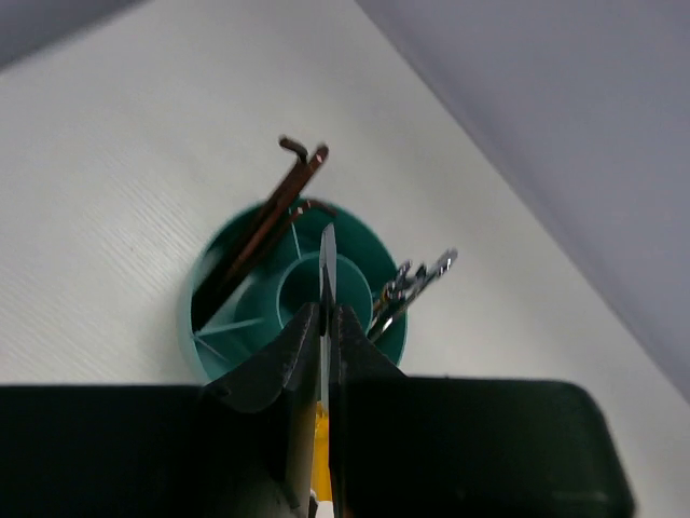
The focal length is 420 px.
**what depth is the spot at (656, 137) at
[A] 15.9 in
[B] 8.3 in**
[A]

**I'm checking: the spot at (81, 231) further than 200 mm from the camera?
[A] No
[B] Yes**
[B]

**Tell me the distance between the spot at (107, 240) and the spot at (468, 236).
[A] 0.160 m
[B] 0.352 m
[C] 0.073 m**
[B]

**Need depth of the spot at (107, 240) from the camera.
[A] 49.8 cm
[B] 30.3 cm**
[B]

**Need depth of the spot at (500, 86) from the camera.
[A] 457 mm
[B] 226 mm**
[A]

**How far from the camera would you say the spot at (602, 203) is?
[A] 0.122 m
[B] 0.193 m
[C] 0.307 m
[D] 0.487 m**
[D]

